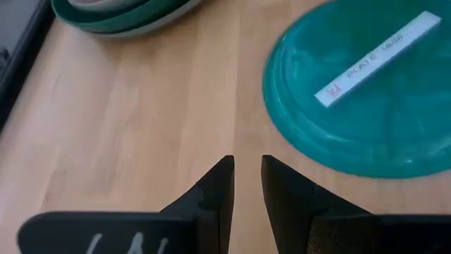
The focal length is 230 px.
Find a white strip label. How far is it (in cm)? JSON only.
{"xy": [377, 58], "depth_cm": 17.3}
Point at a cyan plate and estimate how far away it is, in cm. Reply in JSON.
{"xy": [366, 106], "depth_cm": 16.4}
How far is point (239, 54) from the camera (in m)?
0.23
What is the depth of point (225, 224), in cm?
7.1
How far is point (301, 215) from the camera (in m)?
0.06
